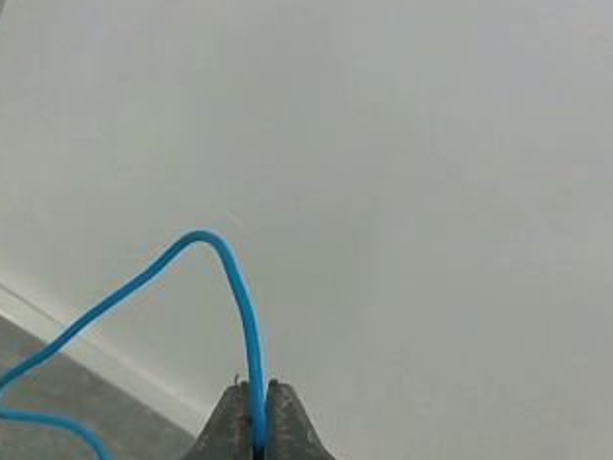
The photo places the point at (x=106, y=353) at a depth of 25.1 in.
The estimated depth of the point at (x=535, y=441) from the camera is 23.0 in.
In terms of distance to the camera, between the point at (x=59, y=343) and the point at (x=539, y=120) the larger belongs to the point at (x=59, y=343).
